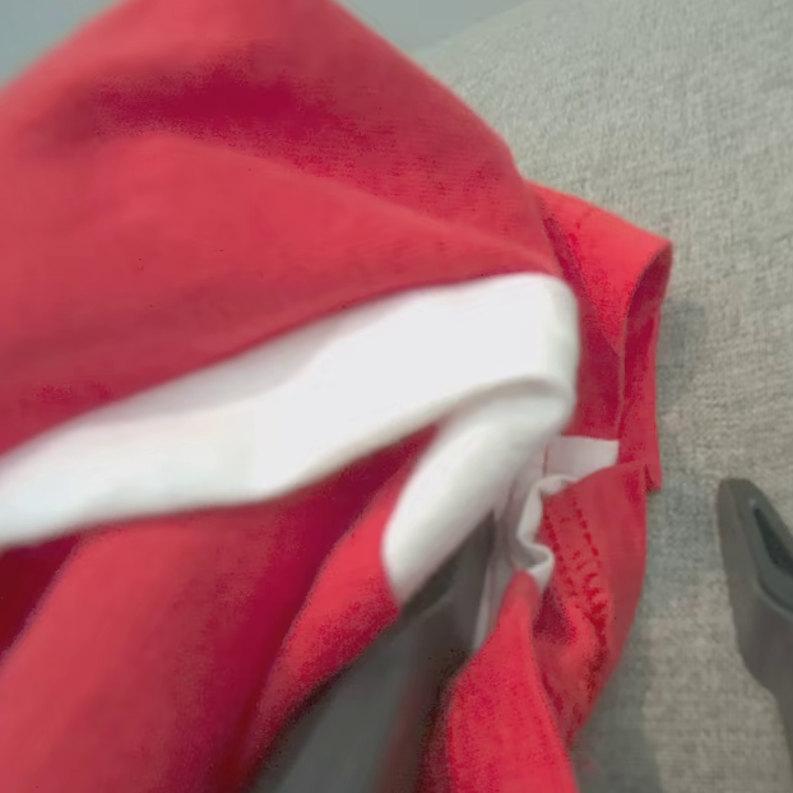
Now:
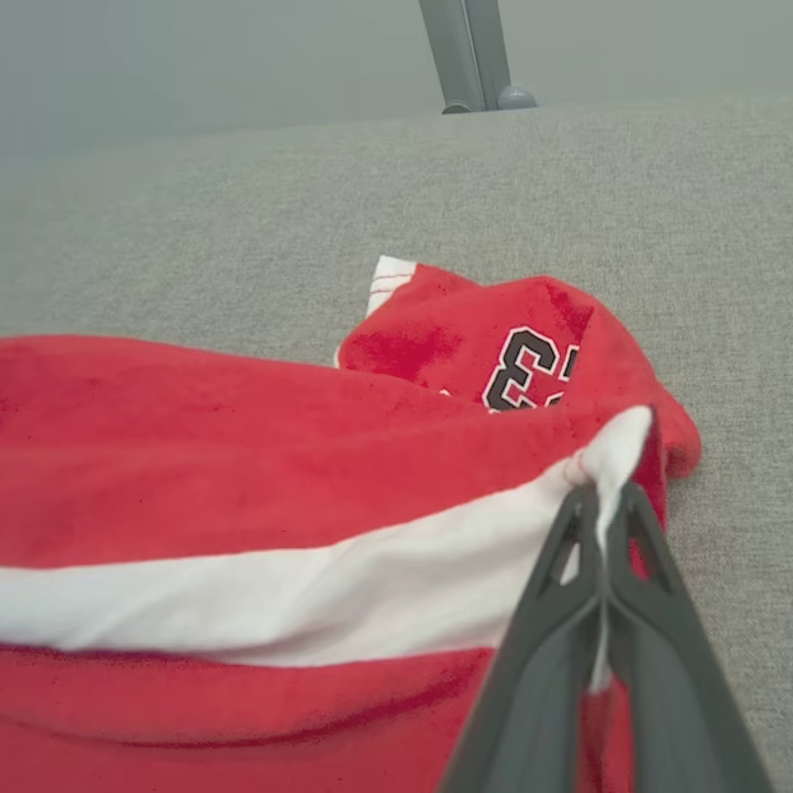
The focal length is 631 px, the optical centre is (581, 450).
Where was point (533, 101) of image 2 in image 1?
out of view
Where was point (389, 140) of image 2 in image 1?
out of view
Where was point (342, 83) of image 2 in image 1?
out of view
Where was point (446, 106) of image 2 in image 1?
out of view
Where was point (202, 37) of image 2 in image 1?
out of view
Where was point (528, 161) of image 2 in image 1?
out of view
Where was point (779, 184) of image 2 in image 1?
out of view
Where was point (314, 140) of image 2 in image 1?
out of view
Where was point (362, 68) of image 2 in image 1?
out of view
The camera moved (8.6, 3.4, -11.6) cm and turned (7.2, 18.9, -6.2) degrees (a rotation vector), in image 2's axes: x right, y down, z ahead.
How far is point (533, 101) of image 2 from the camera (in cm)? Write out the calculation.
In image 1: out of view, so can't triangulate
Depth by eye ≈ 64.7 cm
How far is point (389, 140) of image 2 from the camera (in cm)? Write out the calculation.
In image 1: out of view, so can't triangulate
Depth by eye ≈ 33.3 cm
